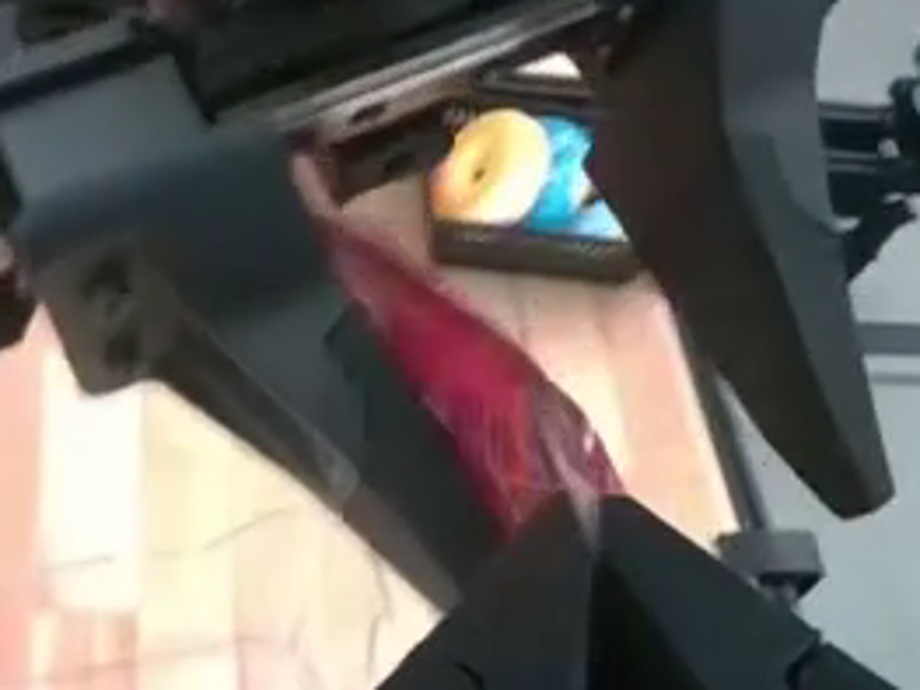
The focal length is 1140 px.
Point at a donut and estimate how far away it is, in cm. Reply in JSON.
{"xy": [487, 183], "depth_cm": 65.3}
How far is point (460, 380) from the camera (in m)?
0.130
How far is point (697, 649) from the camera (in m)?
0.073
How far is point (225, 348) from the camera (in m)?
0.133
